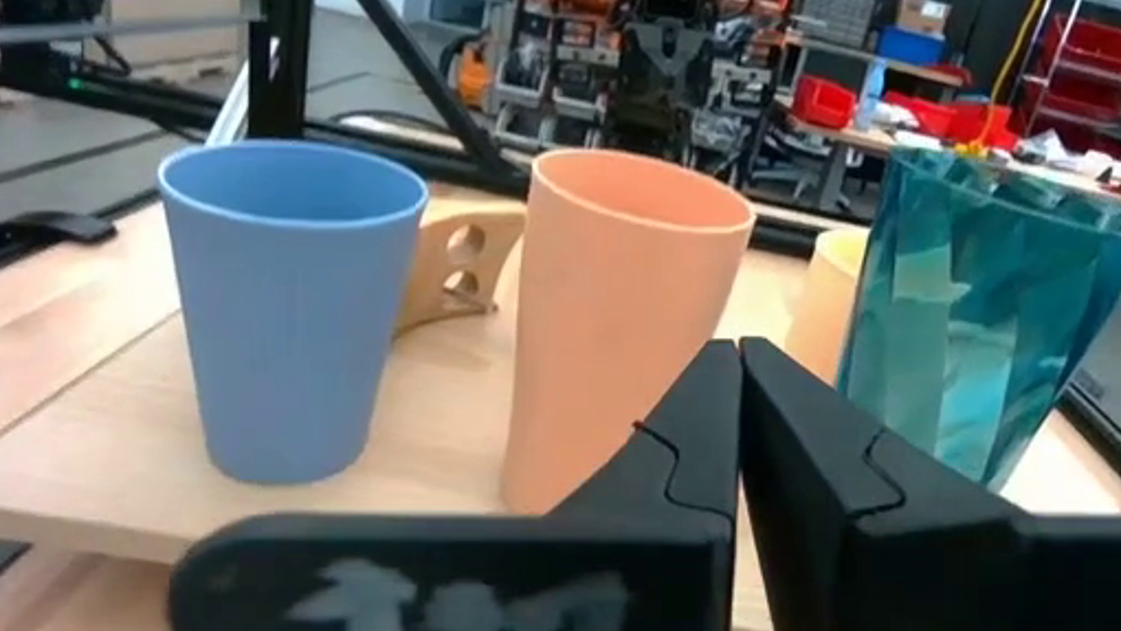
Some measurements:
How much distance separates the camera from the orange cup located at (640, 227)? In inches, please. 8 in
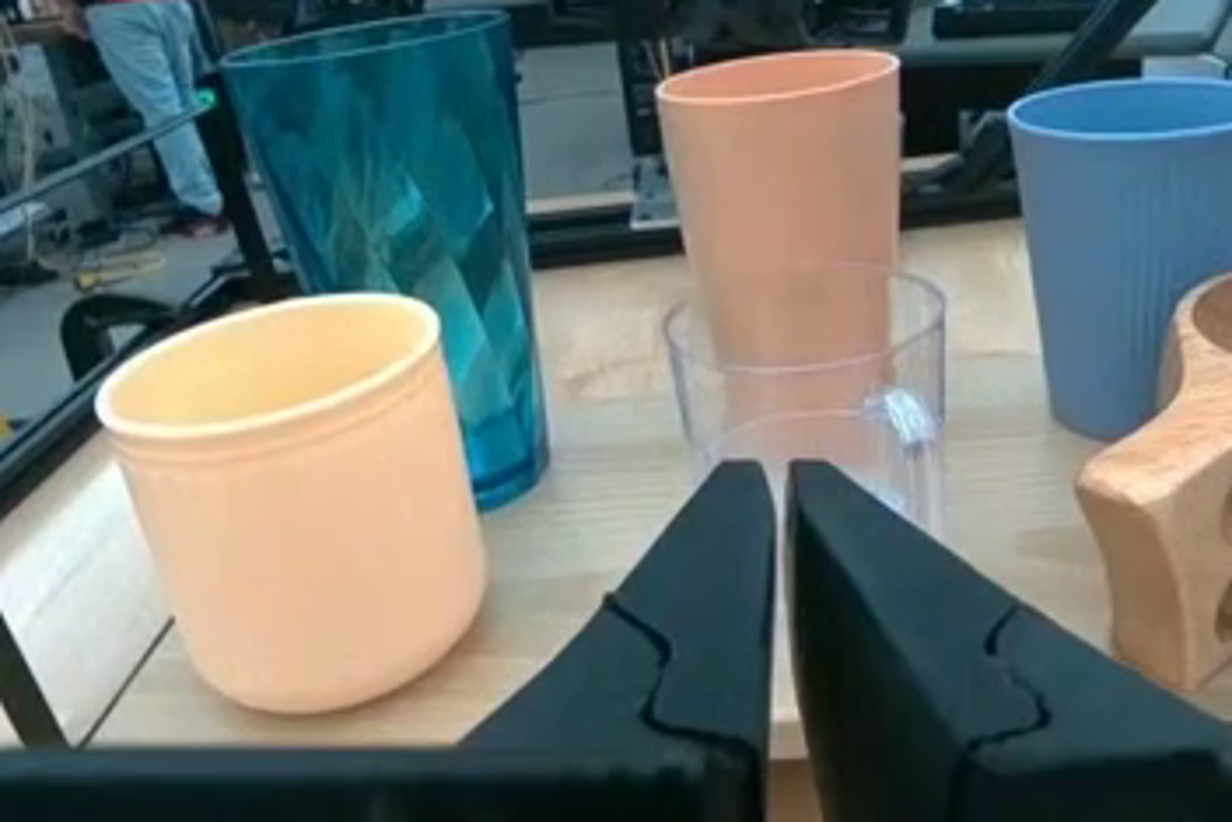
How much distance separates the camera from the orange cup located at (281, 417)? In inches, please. 10 in
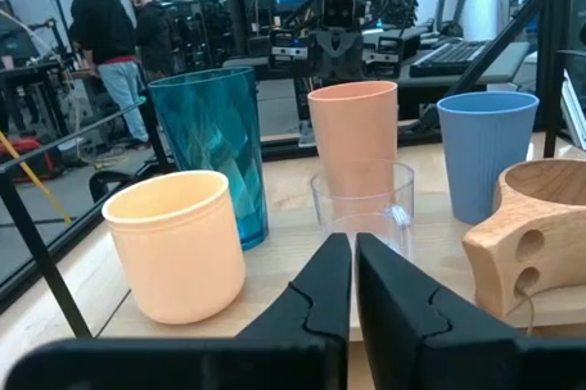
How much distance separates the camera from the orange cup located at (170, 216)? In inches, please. 10 in
